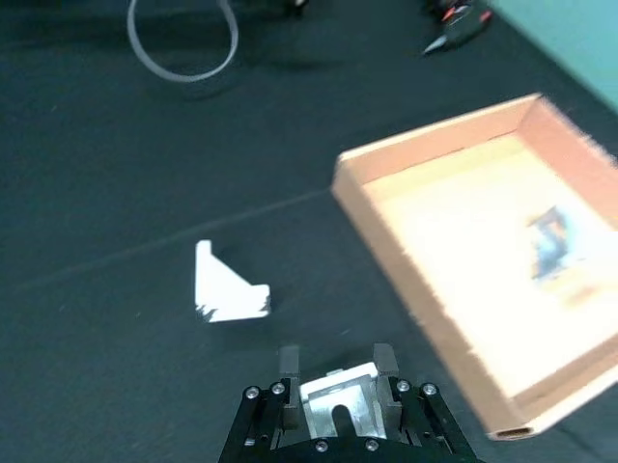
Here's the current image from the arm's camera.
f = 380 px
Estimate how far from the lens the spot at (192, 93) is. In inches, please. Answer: 13.9in
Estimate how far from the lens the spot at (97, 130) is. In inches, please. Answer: 12.5in
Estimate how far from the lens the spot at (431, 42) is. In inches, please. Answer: 17.1in
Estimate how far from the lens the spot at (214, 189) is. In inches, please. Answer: 11.6in
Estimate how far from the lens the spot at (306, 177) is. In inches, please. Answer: 12.2in
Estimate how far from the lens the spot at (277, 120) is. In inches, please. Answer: 13.5in
